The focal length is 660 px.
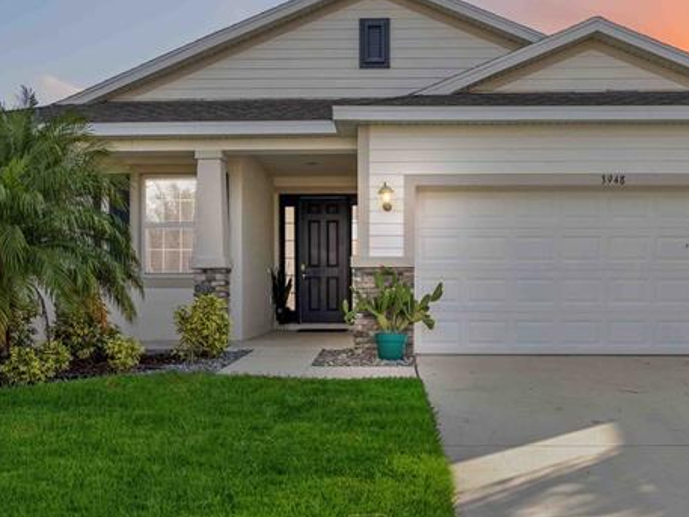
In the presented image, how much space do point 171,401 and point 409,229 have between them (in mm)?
4366

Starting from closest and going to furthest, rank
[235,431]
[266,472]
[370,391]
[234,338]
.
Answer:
[266,472], [235,431], [370,391], [234,338]

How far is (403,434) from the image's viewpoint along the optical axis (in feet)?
15.3

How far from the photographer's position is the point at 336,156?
35.7 feet

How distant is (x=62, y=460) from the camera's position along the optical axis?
4210 millimetres

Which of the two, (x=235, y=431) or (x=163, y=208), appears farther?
(x=163, y=208)

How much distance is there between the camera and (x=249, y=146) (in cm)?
1032

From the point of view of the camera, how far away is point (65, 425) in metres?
5.13

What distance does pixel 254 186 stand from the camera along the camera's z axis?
11549 millimetres

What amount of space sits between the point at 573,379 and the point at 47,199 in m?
6.02

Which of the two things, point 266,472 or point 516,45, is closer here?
point 266,472

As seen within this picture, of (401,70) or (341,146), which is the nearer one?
(341,146)

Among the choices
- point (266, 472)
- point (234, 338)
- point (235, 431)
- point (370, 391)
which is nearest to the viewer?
point (266, 472)

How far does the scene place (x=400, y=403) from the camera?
18.9ft

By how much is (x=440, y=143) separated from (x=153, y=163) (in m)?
5.08

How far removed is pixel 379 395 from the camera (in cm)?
609

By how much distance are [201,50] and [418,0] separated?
13.3 ft

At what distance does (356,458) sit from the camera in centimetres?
409

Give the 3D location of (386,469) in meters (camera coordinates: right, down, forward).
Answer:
(0.26, 1.27, 3.87)

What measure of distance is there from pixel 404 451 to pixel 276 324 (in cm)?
906

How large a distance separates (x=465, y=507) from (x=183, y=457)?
1870mm

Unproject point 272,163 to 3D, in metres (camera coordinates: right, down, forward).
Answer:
(-1.22, -1.62, 11.60)

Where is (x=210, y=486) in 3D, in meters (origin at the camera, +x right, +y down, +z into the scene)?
(-0.74, 1.28, 3.64)
